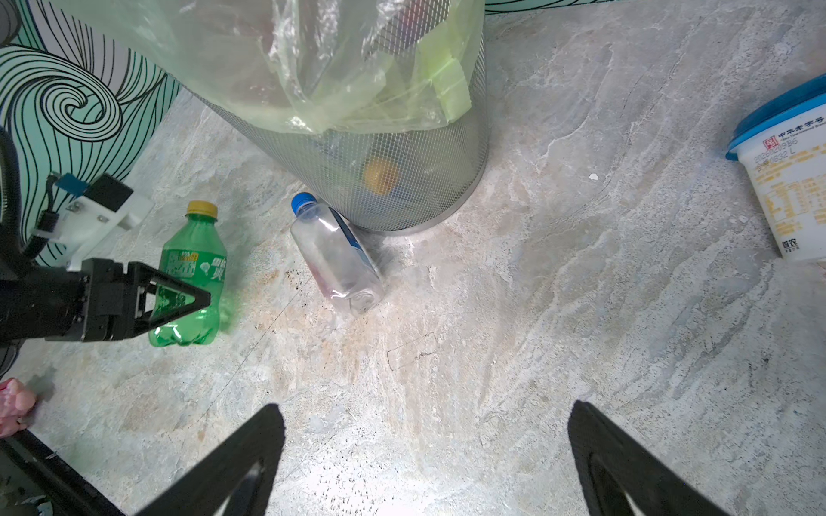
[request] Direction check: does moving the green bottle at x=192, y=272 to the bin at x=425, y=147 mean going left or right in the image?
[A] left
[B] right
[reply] B
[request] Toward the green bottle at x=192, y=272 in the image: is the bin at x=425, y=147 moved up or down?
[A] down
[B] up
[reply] A
